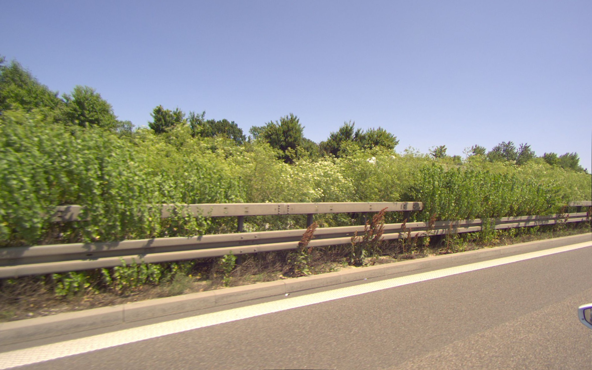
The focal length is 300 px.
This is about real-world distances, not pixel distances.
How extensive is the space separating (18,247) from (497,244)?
372 inches

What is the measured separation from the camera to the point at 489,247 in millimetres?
7445

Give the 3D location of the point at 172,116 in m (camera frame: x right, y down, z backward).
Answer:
(-12.39, -6.70, -29.94)

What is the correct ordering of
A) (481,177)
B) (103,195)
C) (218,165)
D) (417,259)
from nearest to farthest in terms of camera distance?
(103,195), (218,165), (417,259), (481,177)

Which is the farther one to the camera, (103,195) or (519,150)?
(519,150)

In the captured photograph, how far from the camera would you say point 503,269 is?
19.6 ft

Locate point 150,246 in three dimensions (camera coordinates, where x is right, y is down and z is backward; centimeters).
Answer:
(-190, 74, -392)

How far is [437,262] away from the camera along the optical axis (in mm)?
6119

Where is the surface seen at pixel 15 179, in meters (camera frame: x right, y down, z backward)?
(-3.03, -0.08, -3.25)

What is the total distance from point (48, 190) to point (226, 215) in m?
2.15

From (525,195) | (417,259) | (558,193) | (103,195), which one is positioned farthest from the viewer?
(558,193)

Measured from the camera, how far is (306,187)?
630 cm

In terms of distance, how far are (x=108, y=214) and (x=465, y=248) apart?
7243 millimetres

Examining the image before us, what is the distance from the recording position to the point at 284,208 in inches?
203

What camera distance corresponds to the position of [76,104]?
24.4 m

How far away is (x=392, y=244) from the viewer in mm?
7349

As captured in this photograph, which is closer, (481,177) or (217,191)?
(217,191)

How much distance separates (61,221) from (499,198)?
9.61m

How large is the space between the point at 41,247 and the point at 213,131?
1146 inches

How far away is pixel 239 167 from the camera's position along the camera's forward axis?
19.2 feet

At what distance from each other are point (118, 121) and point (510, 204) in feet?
96.8

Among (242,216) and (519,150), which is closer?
(242,216)

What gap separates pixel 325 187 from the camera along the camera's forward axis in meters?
6.20
